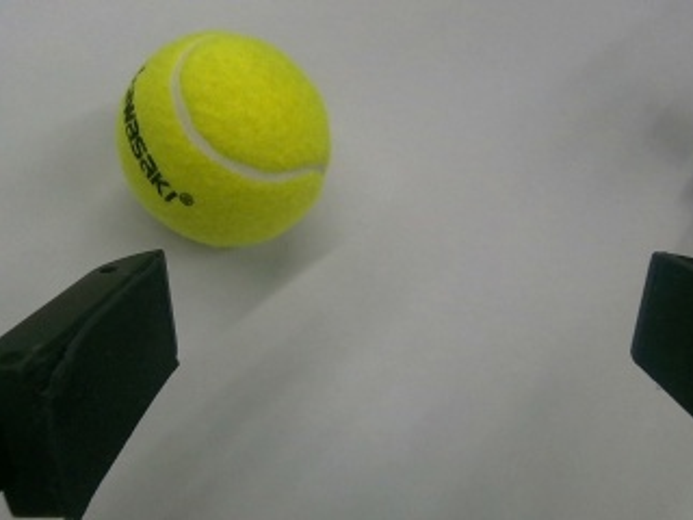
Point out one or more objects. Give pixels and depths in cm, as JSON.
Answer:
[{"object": "ball", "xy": [224, 135], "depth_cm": 12.5}]

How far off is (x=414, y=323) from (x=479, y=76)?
155 millimetres

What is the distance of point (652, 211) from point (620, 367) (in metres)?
0.098

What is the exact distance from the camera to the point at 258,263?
175 millimetres

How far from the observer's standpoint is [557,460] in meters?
0.167

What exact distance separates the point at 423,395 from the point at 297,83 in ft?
0.368

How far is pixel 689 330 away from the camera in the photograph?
3.24 inches

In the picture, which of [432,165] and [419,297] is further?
[432,165]

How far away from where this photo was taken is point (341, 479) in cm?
14.8

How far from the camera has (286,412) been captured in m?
0.153

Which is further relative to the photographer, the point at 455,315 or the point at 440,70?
the point at 440,70

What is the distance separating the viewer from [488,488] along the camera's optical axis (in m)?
0.157

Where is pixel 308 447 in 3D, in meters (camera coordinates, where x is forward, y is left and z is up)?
(0.150, 0.012, -0.060)

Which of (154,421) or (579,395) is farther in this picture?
(579,395)

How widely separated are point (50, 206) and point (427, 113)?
16.9 centimetres

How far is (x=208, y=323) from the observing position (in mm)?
161

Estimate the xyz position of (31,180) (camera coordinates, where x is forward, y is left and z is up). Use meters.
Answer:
(0.169, 0.113, 0.028)

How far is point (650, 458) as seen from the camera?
17.7 centimetres
